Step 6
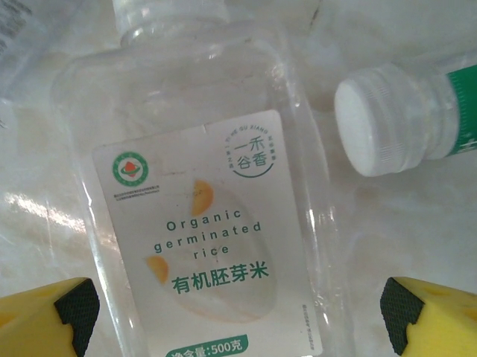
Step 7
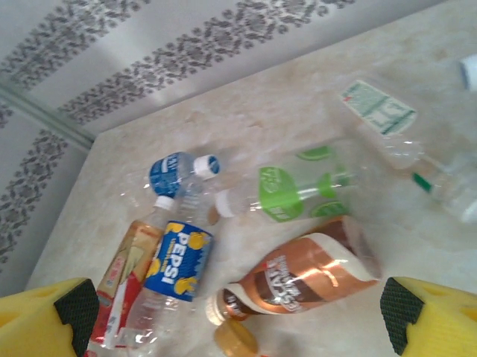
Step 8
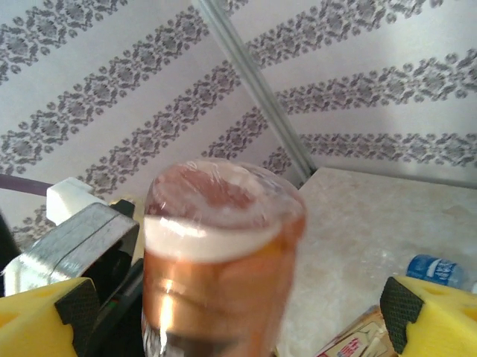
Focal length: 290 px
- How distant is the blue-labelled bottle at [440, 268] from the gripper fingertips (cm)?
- The fingertips are 37.8 centimetres from the blue-labelled bottle at [440, 268].
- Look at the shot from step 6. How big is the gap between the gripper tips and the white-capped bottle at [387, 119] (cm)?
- Around 7.9 centimetres to the white-capped bottle at [387, 119].
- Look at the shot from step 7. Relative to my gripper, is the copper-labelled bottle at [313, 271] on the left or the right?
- Right, judging by the image.
